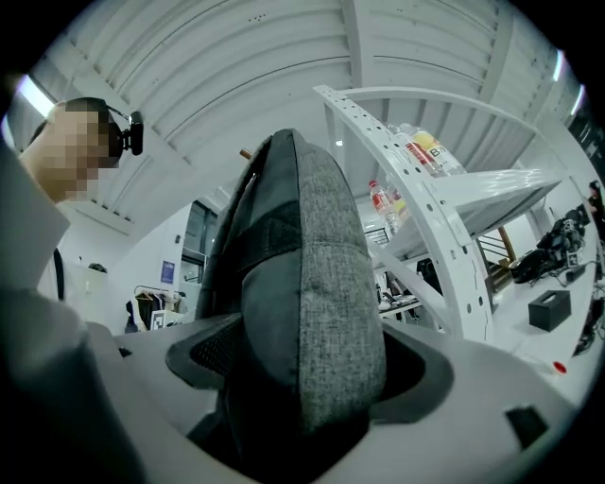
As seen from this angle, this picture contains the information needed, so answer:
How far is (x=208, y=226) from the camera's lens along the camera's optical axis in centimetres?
360.6

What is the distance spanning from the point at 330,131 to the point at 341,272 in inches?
20.81

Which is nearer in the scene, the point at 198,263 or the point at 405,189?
the point at 405,189

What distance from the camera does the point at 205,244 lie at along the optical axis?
3.466 metres

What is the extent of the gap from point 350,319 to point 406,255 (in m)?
0.603

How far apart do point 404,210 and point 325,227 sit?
24.5 cm

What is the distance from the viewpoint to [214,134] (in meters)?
1.001

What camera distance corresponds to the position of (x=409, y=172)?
14.0cm

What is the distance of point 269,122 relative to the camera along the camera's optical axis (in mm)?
1032

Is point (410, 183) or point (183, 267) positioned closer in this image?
point (410, 183)

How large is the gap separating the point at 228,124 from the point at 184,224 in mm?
2634

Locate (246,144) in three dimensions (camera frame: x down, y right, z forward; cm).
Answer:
(-96.3, -55.6, 117.5)

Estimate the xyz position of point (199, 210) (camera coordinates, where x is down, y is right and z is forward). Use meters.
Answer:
(-0.908, -2.868, 3.412)

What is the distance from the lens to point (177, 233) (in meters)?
2.445

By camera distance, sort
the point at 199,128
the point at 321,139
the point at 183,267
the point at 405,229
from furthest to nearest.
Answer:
1. the point at 183,267
2. the point at 321,139
3. the point at 199,128
4. the point at 405,229

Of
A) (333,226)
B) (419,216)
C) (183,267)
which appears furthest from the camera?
(183,267)

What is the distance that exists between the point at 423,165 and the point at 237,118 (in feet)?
4.740

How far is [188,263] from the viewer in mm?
3113

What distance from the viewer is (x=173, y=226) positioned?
2381 mm

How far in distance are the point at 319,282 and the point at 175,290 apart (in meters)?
3.537

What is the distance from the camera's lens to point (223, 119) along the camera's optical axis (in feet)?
2.980

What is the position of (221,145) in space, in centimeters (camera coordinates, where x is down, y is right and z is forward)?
(-94.8, -79.0, 111.2)
